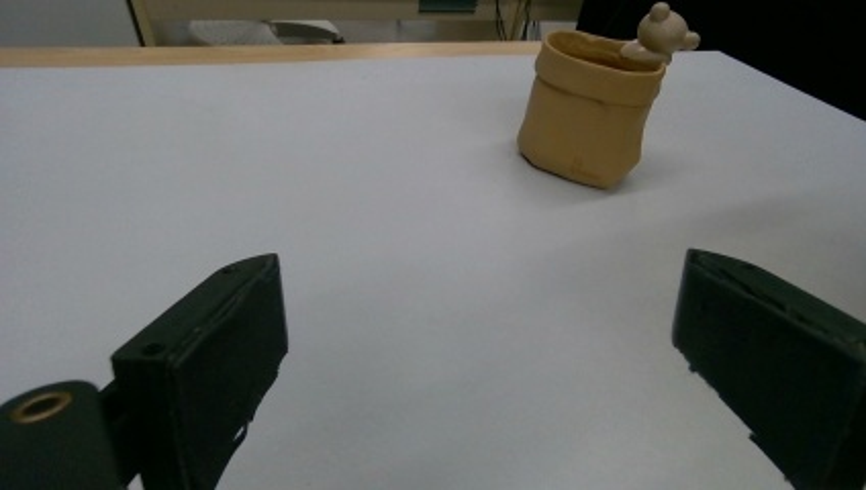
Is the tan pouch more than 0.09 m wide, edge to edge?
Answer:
no
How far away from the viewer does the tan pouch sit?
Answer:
0.264 m
